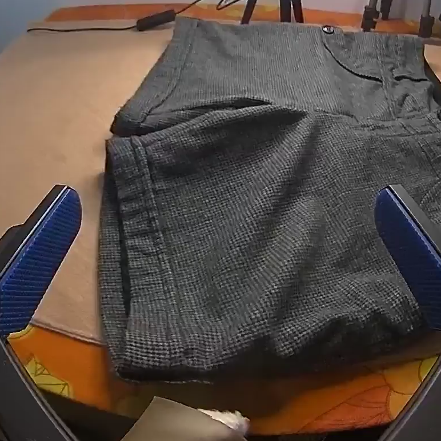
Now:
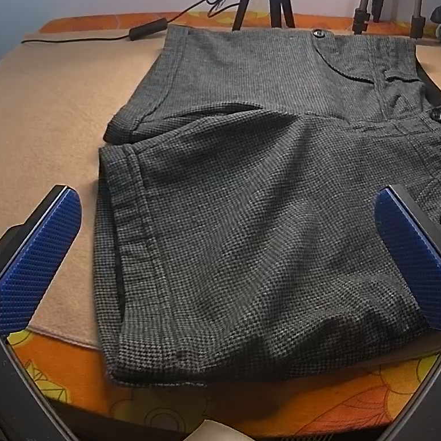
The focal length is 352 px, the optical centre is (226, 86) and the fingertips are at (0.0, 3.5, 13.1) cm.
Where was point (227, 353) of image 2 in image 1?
[235, 351]
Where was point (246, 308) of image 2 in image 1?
[253, 305]
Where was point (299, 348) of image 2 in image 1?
[305, 347]
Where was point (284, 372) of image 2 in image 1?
[290, 370]
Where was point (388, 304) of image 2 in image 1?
[394, 303]
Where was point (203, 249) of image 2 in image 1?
[210, 245]
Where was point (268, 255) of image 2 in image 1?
[275, 252]
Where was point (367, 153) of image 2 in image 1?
[375, 152]
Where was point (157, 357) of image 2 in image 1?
[165, 355]
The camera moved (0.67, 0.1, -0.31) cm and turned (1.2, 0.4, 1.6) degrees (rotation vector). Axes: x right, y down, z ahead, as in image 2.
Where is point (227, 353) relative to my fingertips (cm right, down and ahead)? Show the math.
In image 1: (235, 351)
Lens distortion: too large to triangulate
Depth by eye ~ 14.7 cm
Right of the camera ~ 0.1 cm
Down from the camera ~ 14.2 cm
From the fingertips = (right, down, depth) - fingertips = (0.1, 14.2, 14.7) - (0.0, 3.5, 13.1) = (0.1, 10.7, 1.6) cm
If I closed now, would that point be between the fingertips? no
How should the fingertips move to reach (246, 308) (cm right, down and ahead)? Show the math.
In image 1: (253, 305)
Lens distortion: too large to triangulate
Depth by eye ~ 17.2 cm
Right of the camera ~ 1.2 cm
Down from the camera ~ 12.7 cm
From the fingertips = (right, down, depth) - fingertips = (1.2, 12.7, 17.2) - (0.0, 3.5, 13.1) = (1.2, 9.2, 4.1) cm
If I closed now, would that point be between the fingertips? no
